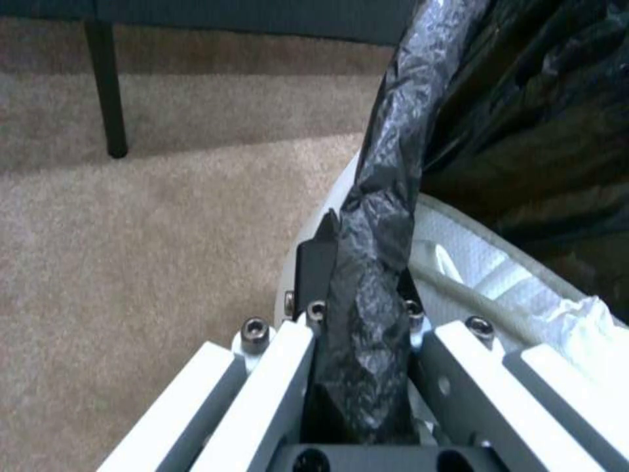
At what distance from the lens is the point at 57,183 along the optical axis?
415 millimetres

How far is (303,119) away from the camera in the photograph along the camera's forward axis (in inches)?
24.98

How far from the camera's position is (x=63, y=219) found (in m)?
0.403

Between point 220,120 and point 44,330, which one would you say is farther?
point 220,120

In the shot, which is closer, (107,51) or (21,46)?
(107,51)

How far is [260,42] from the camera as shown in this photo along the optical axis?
0.667 meters

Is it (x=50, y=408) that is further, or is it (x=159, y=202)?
(x=159, y=202)

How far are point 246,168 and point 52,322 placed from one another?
30.1cm

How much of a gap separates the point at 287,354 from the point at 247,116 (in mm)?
544

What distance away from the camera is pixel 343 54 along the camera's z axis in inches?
30.06

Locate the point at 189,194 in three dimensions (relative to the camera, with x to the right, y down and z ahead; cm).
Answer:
(-18.6, -4.4, 48.2)

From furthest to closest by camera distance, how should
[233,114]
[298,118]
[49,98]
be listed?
[298,118] > [233,114] > [49,98]

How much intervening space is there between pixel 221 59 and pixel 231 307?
1.194ft

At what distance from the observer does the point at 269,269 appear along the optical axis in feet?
1.611

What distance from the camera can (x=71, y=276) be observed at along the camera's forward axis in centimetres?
38.4

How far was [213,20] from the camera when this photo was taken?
359mm

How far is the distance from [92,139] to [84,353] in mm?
230

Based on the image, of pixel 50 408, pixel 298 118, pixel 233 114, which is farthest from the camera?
pixel 298 118

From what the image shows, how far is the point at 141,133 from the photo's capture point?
1.599 ft

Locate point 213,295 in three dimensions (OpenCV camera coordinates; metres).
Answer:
(-0.138, 0.065, 0.443)

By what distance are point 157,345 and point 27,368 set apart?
0.409 ft

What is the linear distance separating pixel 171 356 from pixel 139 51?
1.282ft

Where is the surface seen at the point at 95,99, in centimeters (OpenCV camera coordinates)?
(-32.6, -15.0, 47.7)
